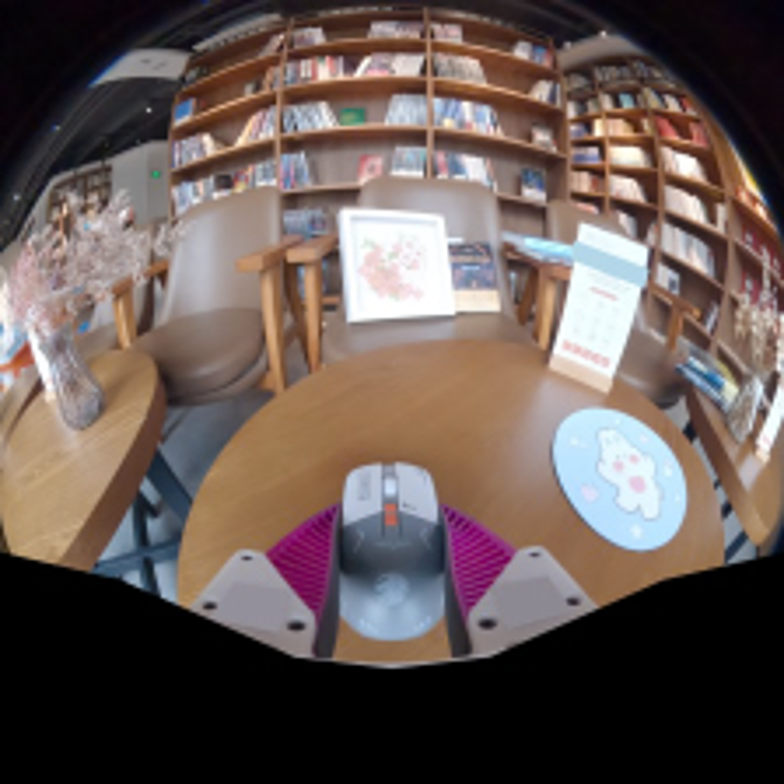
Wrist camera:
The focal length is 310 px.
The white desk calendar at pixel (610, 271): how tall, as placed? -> ~20.3 cm.
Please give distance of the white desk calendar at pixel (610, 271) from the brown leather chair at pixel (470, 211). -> ~66.1 cm.
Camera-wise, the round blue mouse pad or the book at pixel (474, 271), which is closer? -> The round blue mouse pad.
